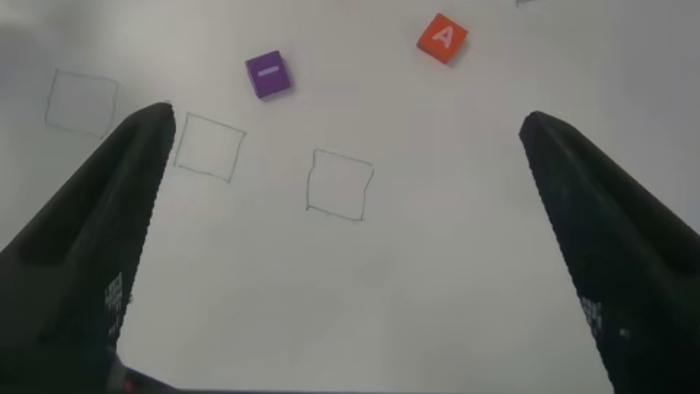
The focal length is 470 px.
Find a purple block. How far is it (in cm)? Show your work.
Position in the image: (267, 70)
Opposite edges: (261, 55), (275, 92)
Apparent size = sqrt((275 - 261)^2 + (92 - 55)^2) = 40 px
Real size: about 3.2 cm
Distance from the camera = focal length * real size / apparent size = 470 * 3.2 / 40 = 37.6 cm
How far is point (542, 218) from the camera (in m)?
0.38
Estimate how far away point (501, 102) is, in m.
0.39
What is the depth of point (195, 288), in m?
0.37
